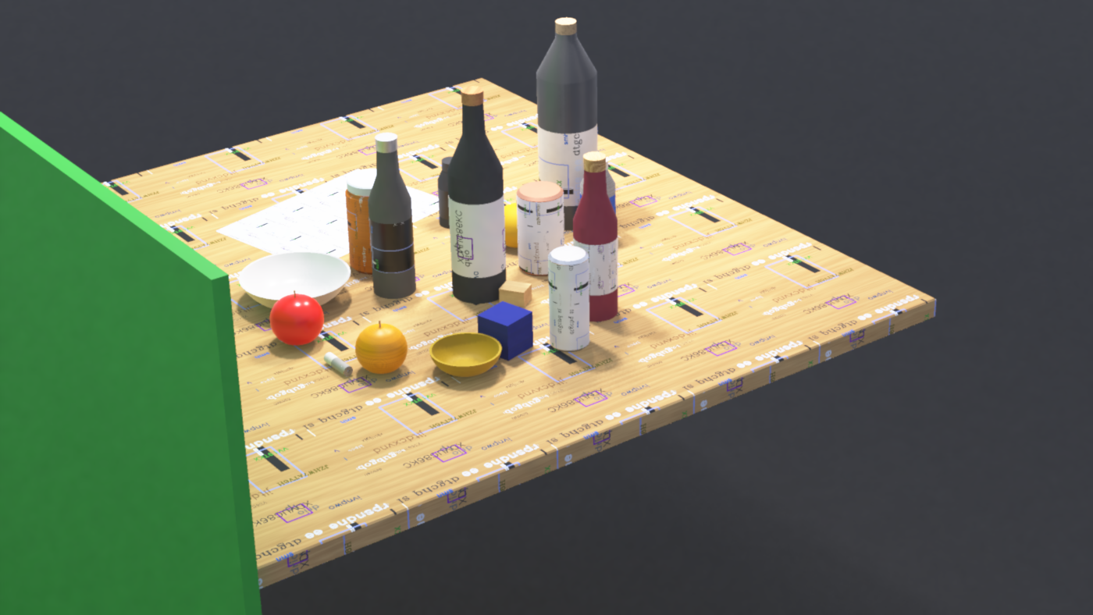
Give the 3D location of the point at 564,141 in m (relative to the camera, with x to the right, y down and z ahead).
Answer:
(0.027, -0.241, 3.048)

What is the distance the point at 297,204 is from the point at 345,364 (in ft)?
1.817

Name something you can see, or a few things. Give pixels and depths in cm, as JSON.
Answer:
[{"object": "can", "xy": [539, 225], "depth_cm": 293.8}]

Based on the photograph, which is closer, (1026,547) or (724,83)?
(1026,547)

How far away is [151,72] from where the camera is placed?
6.028 m

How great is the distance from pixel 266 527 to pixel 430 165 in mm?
1055

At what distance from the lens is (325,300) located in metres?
2.872

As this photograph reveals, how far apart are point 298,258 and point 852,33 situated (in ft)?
11.623

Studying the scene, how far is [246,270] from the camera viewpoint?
9.610 ft

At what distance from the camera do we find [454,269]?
2902mm

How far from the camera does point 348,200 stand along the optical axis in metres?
2.952

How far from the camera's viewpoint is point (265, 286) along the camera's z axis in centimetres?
294.2

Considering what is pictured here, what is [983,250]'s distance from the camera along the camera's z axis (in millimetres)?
4880

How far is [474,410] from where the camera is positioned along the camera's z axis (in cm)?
264.3

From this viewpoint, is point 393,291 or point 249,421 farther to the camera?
point 393,291

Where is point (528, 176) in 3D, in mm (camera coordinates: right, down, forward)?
(-28, -205, 3294)

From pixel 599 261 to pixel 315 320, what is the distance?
0.386 m
